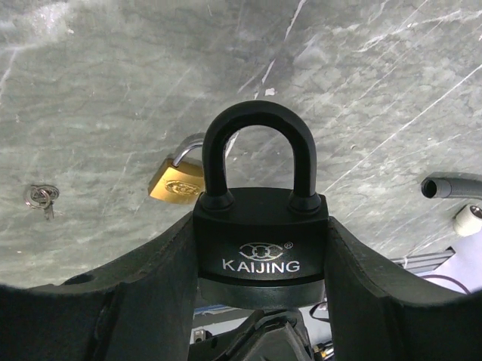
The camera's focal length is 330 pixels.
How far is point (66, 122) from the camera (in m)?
0.18
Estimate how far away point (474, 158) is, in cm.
41.4
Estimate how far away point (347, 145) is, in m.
0.29
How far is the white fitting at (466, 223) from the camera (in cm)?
53.4
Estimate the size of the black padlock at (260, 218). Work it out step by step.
Real size ≈ 8.4 cm
Opposite edges: (255, 308), (267, 101)
Apparent size = √((267 - 255)² + (308 - 101)²) = 207 px
